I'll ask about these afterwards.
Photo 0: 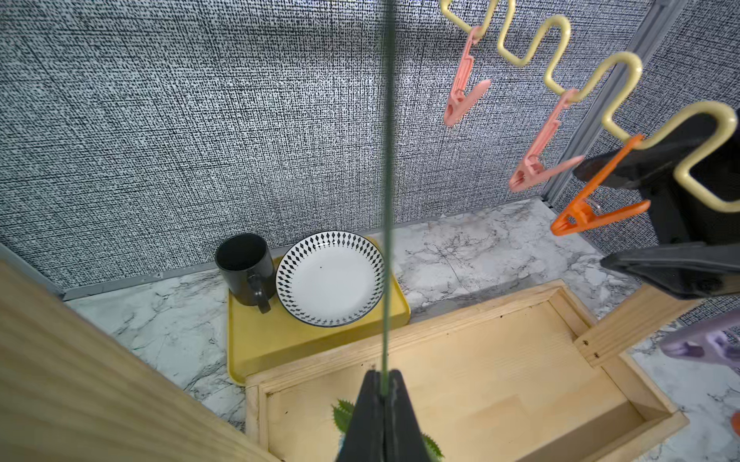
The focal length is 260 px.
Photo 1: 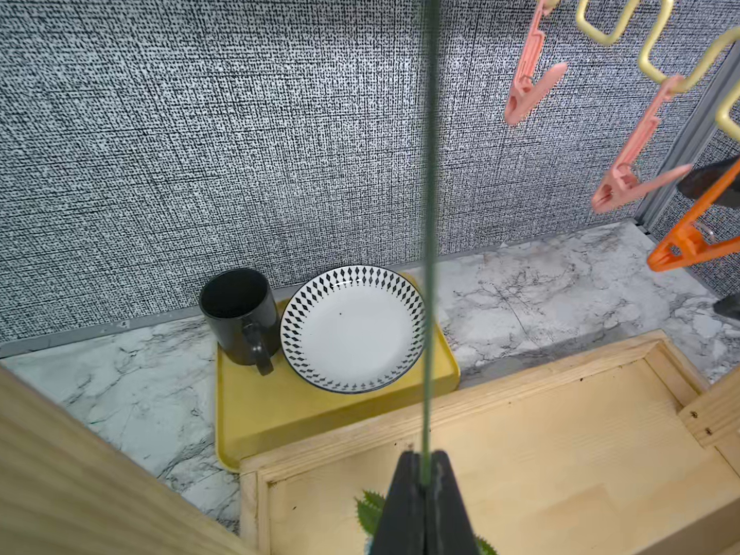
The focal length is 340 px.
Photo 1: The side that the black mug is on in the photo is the left.
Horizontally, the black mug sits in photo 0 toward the left.
